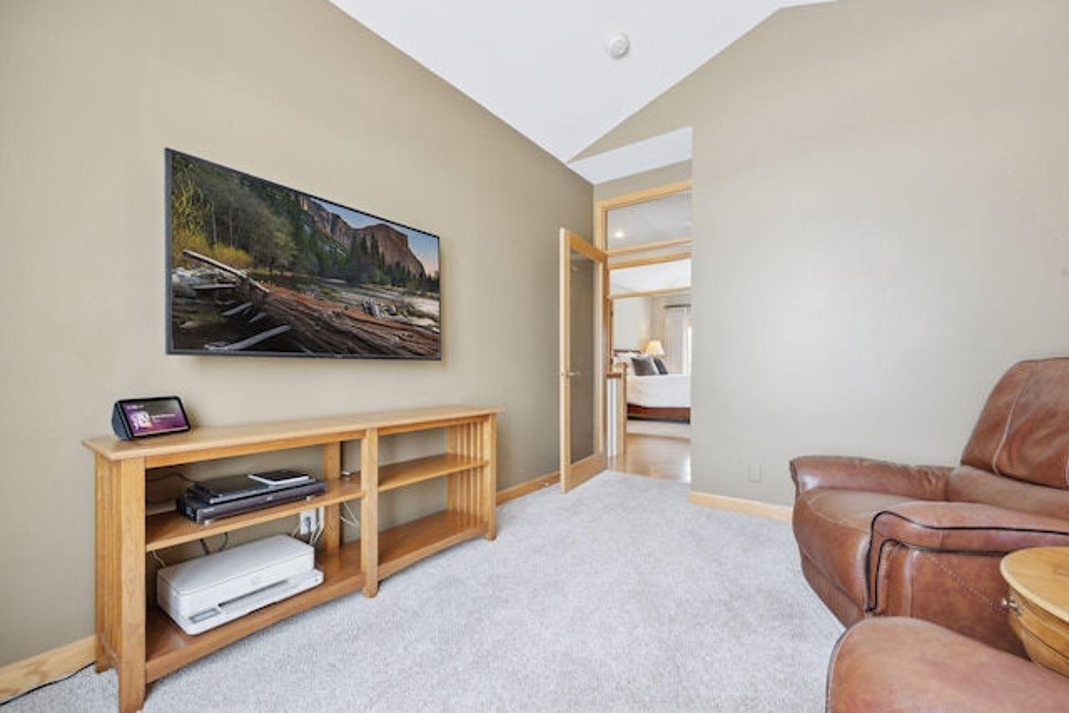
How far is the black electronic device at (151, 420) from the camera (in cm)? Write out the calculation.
Opposite edges: (111, 422), (186, 411)
Actual size ≈ 25.7 cm
Size in pixels = sqrt((186 - 111)^2 + (422 - 411)^2) = 76 px
Focal length ≈ 430 px
Distance from the camera = focal length * actual size / size in pixels = 430 * 25.7 / 76 = 145.4 cm
